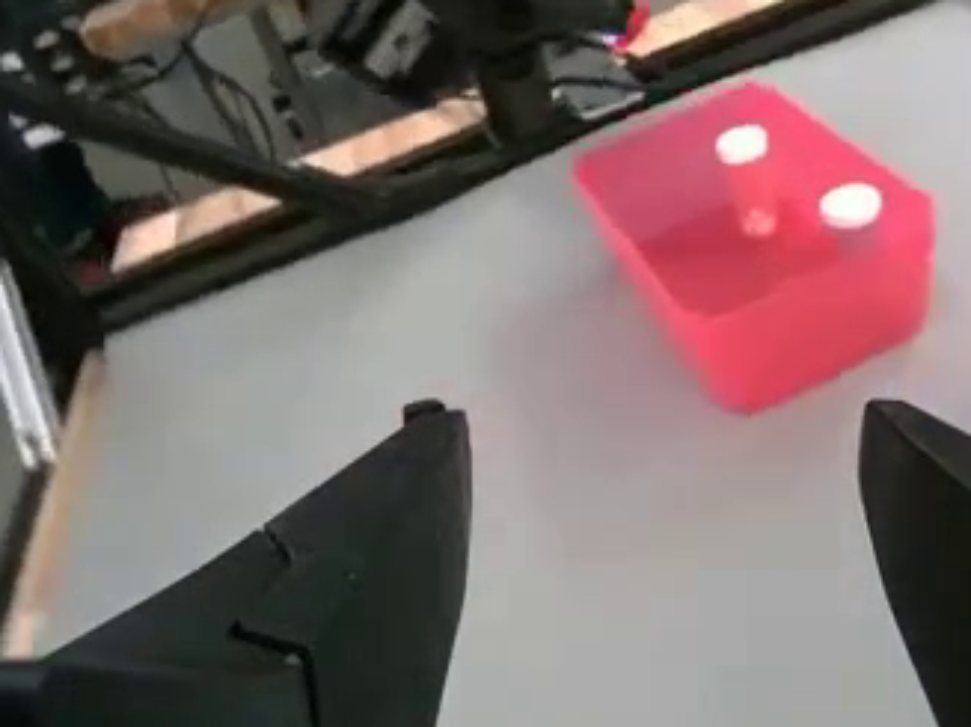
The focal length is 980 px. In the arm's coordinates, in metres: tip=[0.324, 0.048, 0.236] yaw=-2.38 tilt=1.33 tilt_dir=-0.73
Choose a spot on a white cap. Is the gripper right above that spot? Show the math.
White cap: at (850, 203)
Going straight down, the gripper lands: below the picture
Error right in the picture ≈ 0.056 m
Error up in the picture ≈ 0.315 m
Picture right, in the arm's axes = (cos(yaw), sin(yaw)) = (cos(-2.38), sin(-2.38)) = (-0.724, -0.690)
Picture up, in the arm's axes = (-sin(yaw), cos(yaw)) = (0.690, -0.724)
Move = error right × picture right + error up × picture up = 0.056 × (-0.724, -0.690) + 0.315 × (0.690, -0.724) = (0.177, -0.267) m
New position = tip + move = (0.324, 0.048) + (0.177, -0.267) = (0.501, -0.219) m
Distance to move = √(0.177² + (-0.267)²) = 0.320 m
Lined up (within 0.02 m)? 0.320 ≥ 0.02, so no
